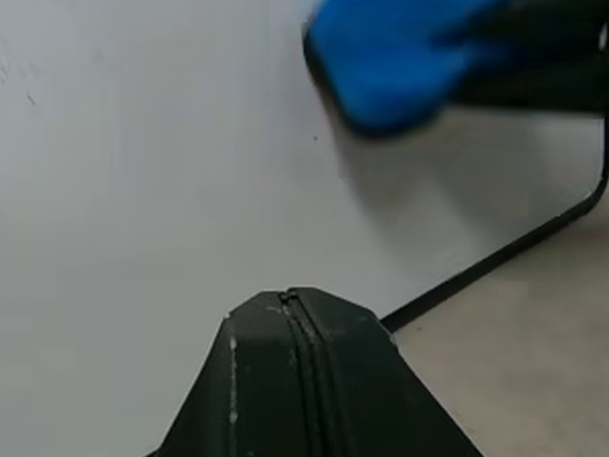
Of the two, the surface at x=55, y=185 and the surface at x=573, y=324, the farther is the surface at x=573, y=324.
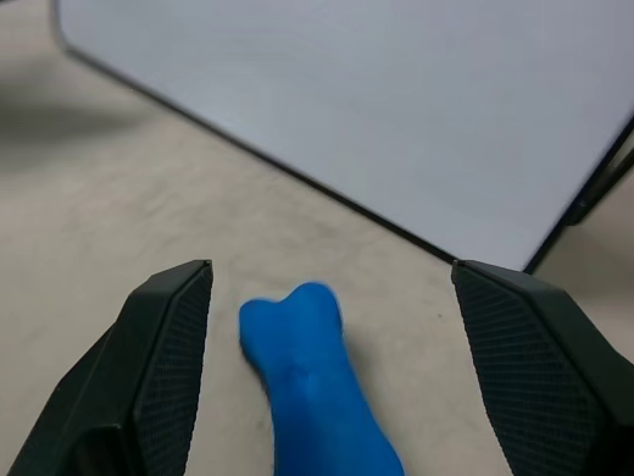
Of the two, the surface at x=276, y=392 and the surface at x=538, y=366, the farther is the surface at x=276, y=392.
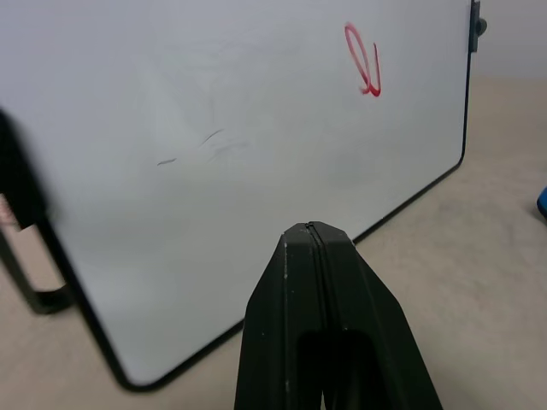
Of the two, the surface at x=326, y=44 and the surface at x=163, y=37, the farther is the surface at x=326, y=44.
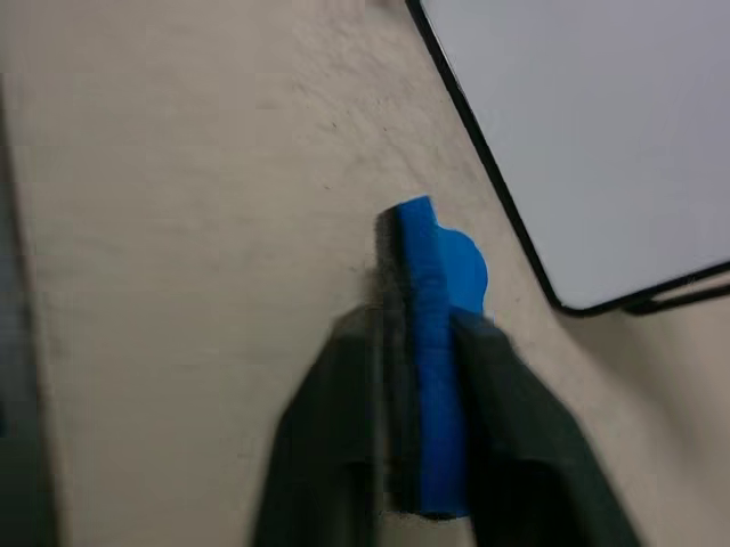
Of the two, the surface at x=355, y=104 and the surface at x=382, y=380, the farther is the surface at x=355, y=104.
